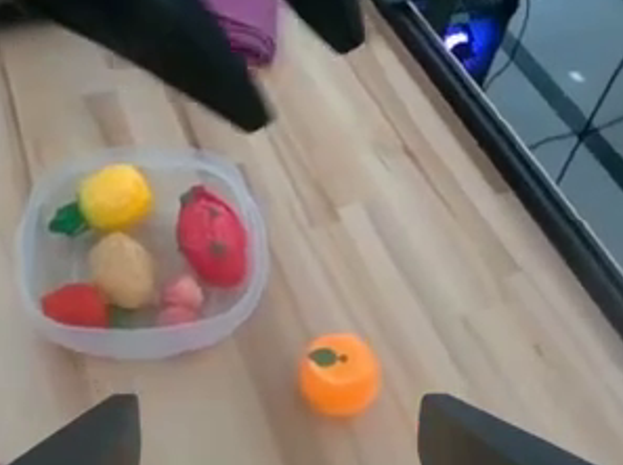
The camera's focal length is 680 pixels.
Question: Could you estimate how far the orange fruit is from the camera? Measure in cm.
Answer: 43.1cm

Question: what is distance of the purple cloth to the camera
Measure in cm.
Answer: 65.8cm

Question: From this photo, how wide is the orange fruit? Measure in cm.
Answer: 5.2cm

